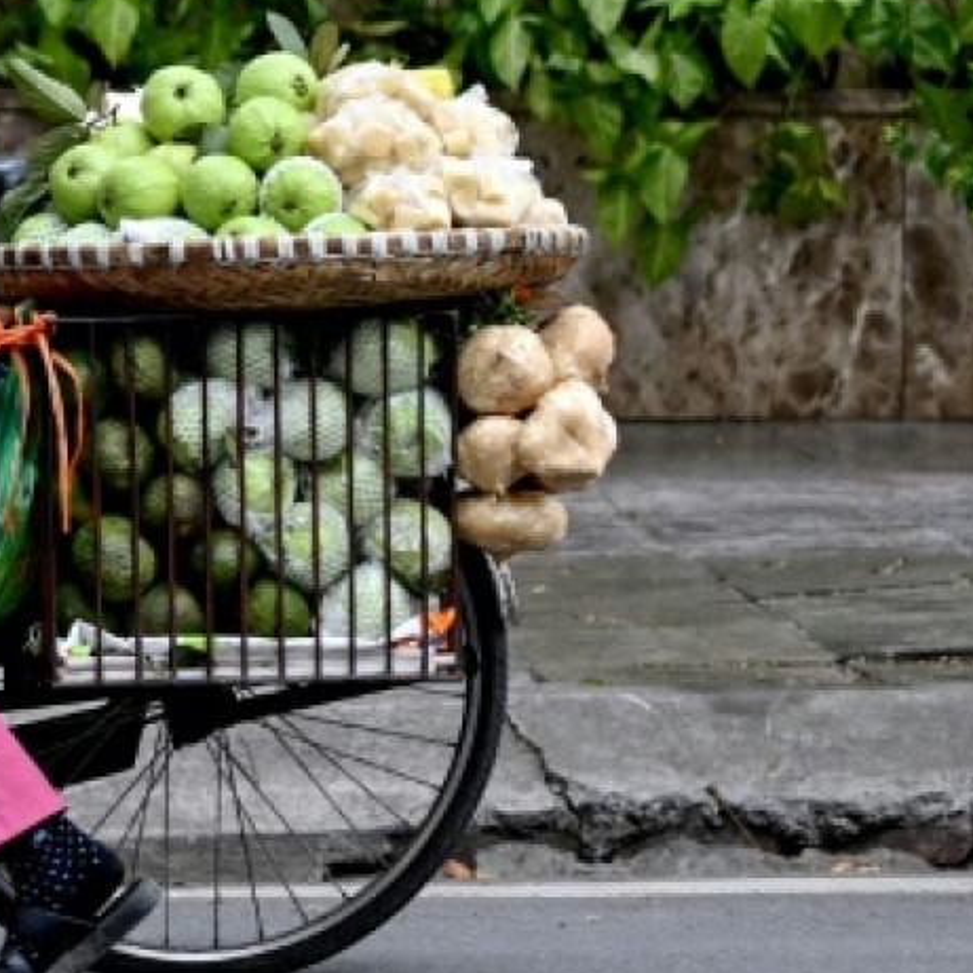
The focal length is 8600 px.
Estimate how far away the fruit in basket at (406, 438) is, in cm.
1080.7
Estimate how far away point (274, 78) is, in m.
11.20
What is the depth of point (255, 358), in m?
10.77
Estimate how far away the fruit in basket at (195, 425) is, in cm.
1077.6
